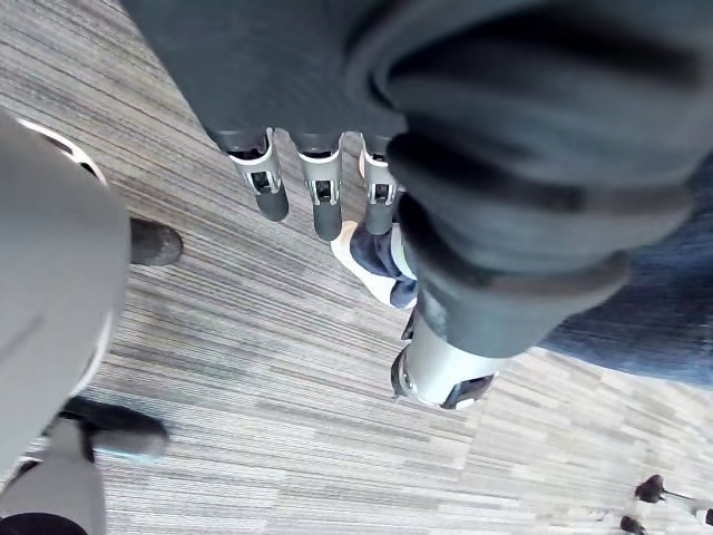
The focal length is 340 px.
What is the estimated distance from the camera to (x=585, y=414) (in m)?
1.06

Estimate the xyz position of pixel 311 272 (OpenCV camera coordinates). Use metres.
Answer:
(-0.103, -0.011, 0.602)

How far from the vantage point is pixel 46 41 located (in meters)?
0.40

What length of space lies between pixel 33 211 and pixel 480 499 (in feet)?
3.50

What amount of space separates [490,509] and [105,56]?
48.65 inches

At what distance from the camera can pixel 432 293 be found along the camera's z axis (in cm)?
9.1

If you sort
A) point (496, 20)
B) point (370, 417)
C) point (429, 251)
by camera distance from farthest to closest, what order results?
point (370, 417), point (429, 251), point (496, 20)

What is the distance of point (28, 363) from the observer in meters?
0.13

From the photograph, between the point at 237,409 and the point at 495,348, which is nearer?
the point at 495,348

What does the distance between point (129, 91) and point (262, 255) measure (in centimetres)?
28.1

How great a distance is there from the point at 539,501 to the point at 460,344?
3.913ft

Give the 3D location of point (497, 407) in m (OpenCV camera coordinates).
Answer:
(0.336, 0.335, 0.876)

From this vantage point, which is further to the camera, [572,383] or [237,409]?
[572,383]

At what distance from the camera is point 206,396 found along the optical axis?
55.9 centimetres

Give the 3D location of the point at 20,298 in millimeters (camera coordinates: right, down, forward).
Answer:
(-129, 7, 122)

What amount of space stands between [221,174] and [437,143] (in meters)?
0.53

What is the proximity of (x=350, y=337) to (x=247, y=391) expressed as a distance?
0.21 m

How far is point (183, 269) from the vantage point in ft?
1.69

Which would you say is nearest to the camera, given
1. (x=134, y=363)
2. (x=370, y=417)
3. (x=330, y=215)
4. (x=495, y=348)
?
(x=495, y=348)

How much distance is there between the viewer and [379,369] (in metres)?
0.70

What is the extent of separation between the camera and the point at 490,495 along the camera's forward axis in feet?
2.97

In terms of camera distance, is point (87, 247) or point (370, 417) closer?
point (87, 247)

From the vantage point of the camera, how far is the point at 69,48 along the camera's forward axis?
416mm
